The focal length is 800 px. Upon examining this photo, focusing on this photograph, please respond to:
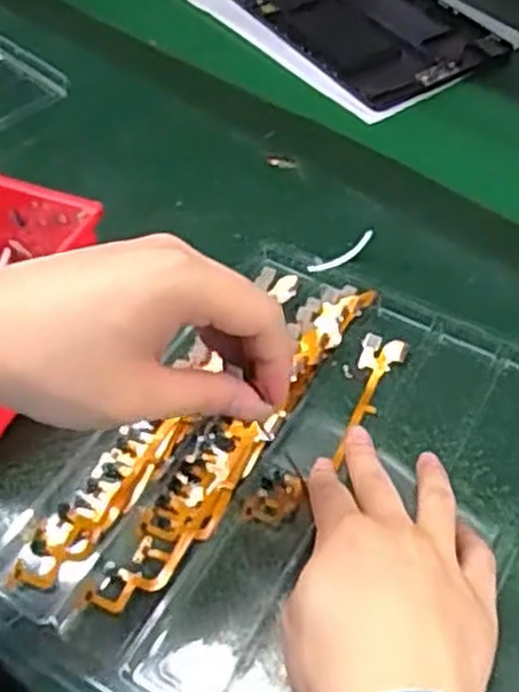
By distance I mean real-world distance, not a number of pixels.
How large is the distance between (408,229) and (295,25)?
0.293 meters

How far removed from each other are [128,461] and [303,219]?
0.204 metres

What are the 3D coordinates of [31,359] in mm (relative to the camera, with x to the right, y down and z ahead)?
(-78, 4, 288)

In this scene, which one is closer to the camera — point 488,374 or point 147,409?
point 147,409

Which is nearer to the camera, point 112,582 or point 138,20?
point 112,582

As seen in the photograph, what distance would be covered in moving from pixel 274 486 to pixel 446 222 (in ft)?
0.750

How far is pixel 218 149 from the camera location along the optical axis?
609 mm

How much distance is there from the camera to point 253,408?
32.8 cm

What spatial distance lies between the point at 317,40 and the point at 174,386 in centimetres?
49.0

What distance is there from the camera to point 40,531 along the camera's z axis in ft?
1.376

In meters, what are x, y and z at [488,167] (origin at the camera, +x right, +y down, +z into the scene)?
(0.172, -0.134, 0.580)

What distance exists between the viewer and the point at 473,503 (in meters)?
0.412

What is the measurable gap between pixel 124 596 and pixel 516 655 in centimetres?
18.5

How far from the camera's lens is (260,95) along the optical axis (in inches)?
25.98

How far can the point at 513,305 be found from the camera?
0.489m

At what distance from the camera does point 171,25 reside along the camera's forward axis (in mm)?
744

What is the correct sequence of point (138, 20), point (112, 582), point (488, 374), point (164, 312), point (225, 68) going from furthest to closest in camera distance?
point (138, 20), point (225, 68), point (488, 374), point (112, 582), point (164, 312)

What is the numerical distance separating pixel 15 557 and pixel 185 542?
8.1 centimetres

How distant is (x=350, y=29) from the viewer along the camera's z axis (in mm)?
706

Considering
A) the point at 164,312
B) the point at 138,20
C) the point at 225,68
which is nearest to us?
the point at 164,312

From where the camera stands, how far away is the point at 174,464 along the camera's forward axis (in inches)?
17.14

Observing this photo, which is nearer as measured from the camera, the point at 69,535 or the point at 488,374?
the point at 69,535

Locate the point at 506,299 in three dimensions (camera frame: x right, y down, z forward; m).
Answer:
(0.156, -0.029, 0.492)
